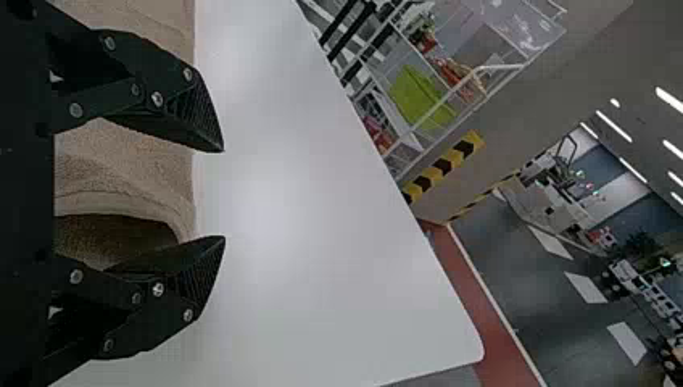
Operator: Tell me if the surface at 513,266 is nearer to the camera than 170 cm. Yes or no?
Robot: no
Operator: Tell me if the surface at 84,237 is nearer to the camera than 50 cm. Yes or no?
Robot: yes
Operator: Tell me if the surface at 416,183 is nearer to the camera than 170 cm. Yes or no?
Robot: no
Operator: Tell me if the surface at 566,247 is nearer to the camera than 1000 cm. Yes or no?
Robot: yes
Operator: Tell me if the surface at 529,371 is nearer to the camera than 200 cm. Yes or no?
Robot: no
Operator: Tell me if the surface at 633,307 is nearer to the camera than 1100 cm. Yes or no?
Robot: yes
